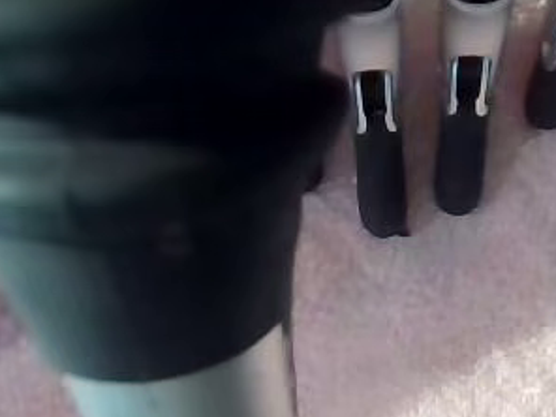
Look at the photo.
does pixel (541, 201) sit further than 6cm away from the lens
yes
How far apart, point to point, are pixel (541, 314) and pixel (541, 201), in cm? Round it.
roughly 3cm
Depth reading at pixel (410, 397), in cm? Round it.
roughly 14cm
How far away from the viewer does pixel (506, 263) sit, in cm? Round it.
roughly 15cm
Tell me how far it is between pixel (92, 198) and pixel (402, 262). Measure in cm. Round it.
roughly 12cm
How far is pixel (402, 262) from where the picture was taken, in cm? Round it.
roughly 16cm
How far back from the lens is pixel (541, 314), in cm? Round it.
roughly 14cm
